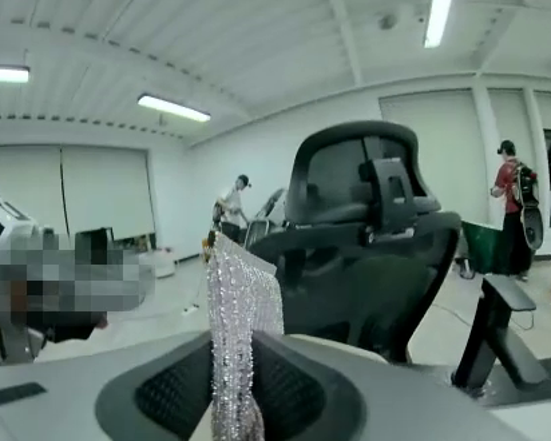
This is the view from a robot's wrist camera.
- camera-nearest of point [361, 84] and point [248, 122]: point [361, 84]
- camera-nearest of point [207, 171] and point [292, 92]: point [292, 92]
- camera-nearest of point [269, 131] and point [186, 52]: point [186, 52]
